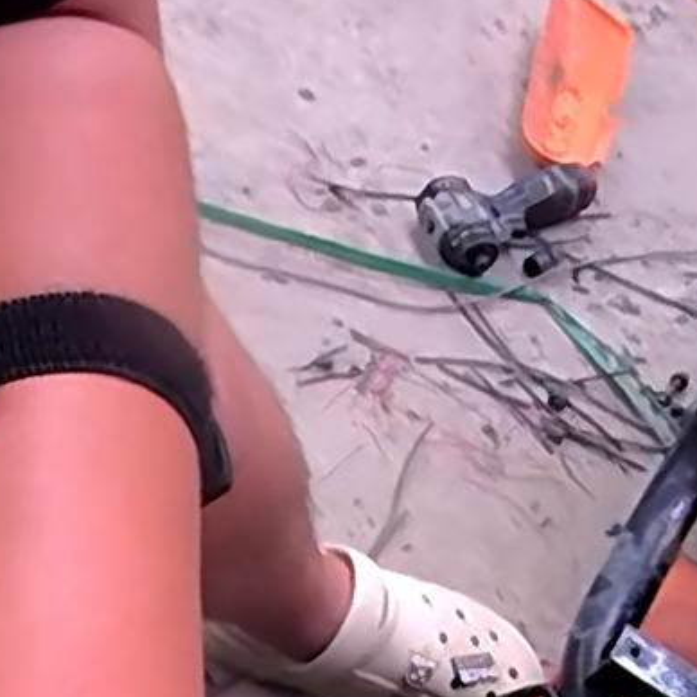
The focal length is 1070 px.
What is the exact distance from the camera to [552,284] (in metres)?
1.161

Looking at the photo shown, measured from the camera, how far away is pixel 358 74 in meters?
1.338

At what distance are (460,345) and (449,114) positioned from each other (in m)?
0.388

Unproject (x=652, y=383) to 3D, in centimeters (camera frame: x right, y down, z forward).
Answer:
(29.5, 3.7, 107.9)

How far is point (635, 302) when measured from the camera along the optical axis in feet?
3.771

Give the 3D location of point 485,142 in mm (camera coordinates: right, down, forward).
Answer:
(155, -232, 1287)

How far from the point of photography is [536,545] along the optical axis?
93.1 cm

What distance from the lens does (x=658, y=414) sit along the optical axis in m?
1.051

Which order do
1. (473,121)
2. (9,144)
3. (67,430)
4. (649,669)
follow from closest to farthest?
(67,430) < (9,144) < (649,669) < (473,121)

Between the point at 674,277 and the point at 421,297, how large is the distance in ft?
0.939

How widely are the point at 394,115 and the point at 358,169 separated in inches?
5.19

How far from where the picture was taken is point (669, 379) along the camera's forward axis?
1.081m

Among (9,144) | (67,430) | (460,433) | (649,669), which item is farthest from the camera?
(460,433)

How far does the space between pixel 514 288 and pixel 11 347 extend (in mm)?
958

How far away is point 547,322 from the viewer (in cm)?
111.1

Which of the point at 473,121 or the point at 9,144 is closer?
the point at 9,144

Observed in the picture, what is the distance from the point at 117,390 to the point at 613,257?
103.7cm

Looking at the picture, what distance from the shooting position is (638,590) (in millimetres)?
585

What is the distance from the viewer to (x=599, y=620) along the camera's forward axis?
56.6 centimetres

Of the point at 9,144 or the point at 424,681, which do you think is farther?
the point at 424,681

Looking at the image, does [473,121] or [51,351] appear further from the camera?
[473,121]

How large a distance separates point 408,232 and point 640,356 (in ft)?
0.888

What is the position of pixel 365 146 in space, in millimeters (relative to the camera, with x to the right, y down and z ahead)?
(17, -229, 1277)
